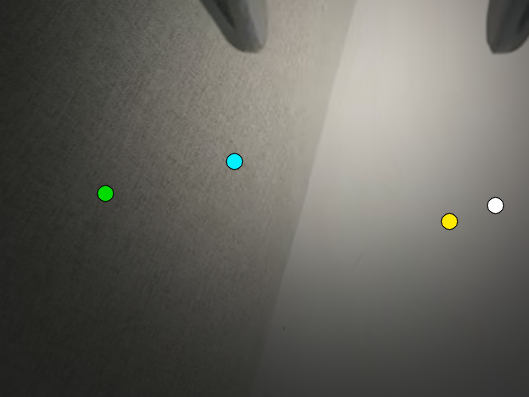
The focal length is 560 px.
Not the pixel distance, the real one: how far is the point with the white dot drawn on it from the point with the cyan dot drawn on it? Approx. 41.0 cm
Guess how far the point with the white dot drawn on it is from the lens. Approx. 59.7 cm
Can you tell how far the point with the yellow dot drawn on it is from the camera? Approx. 60.7 cm
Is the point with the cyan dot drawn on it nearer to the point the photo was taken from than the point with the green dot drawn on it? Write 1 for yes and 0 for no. 0
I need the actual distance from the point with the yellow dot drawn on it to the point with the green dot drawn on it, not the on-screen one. Approx. 47.7 cm
